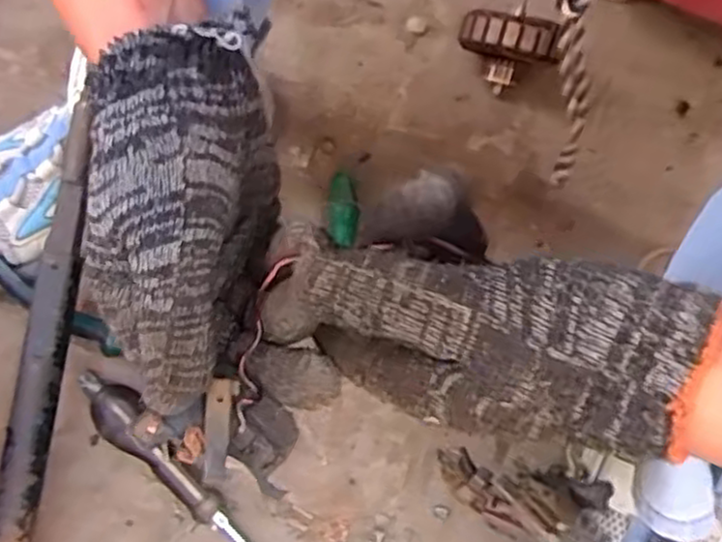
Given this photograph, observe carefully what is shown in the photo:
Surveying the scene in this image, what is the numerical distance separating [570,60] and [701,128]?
365 millimetres

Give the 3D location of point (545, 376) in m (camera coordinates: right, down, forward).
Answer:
(0.049, 0.028, 0.205)

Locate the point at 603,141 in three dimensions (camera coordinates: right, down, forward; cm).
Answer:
(18.4, -9.9, 58.7)

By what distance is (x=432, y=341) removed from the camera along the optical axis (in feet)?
0.711

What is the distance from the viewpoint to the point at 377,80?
1.971ft

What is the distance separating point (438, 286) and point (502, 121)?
0.401 meters

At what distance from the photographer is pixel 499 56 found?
1.832 feet

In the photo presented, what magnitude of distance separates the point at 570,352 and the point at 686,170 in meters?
0.429

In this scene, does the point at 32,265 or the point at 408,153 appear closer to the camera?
the point at 32,265

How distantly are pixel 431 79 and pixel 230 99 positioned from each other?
371 mm

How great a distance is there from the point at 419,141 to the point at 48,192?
27.4 cm

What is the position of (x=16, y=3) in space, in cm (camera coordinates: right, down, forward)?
(-28.7, -22.4, 59.1)

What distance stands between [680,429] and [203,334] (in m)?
0.145

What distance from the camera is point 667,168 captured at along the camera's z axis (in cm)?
57.9

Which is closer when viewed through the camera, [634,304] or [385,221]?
[634,304]

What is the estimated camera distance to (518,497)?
35.1cm

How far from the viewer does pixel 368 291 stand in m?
0.222

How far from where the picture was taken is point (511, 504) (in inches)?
13.87

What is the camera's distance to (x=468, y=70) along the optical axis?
0.605m

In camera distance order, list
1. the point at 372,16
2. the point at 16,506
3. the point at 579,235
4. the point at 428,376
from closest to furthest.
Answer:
the point at 428,376
the point at 16,506
the point at 579,235
the point at 372,16

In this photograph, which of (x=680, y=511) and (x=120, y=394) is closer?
(x=680, y=511)

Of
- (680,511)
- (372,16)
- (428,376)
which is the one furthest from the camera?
(372,16)

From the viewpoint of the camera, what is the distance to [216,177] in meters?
0.241
